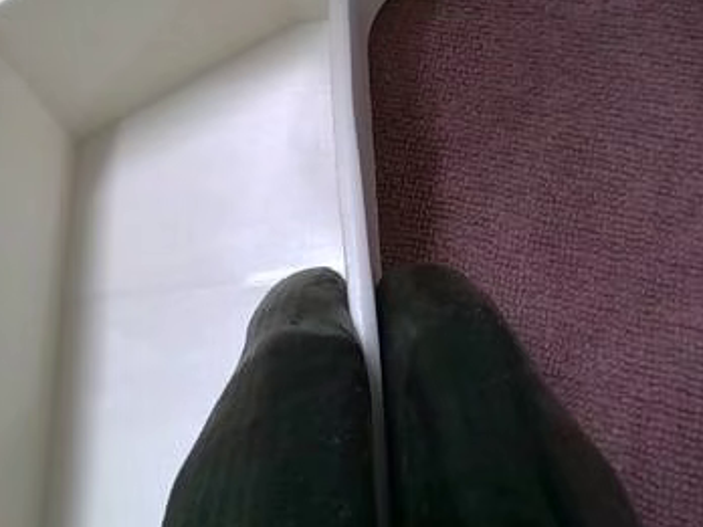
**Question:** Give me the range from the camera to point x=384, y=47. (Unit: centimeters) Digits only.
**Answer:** 14.8

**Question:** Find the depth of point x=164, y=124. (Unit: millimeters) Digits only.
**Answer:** 146

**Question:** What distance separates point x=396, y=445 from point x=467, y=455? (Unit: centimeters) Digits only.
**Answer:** 0.8

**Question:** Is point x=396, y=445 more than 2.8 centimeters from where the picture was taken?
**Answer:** yep

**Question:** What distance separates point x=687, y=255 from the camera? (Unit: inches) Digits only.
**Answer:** 4.7

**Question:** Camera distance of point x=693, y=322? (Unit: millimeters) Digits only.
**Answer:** 116

